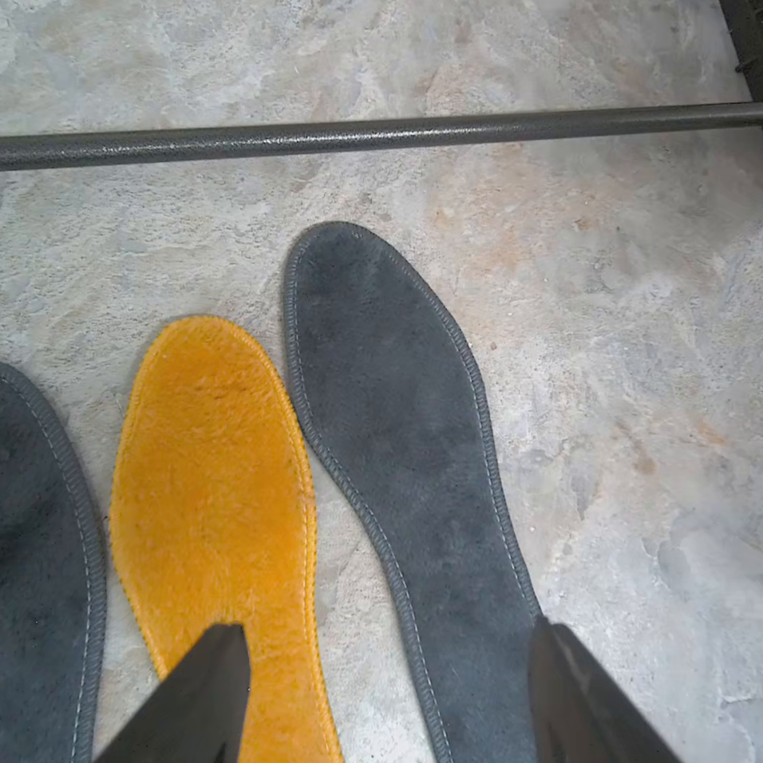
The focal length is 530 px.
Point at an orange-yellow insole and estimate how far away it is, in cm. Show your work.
Pixel: (213, 509)
Endpoints: (118, 572), (314, 549)
Size in pixels = √((314 − 118)² + (572 − 549)²) = 197 px
True size ≈ 7.6 cm
Distance = focal length × true size / size in pixels = 530 × 7.6 / 197 = 20.4 cm
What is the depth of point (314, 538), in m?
0.225
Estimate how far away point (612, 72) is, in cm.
32.3
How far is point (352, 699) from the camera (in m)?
0.218
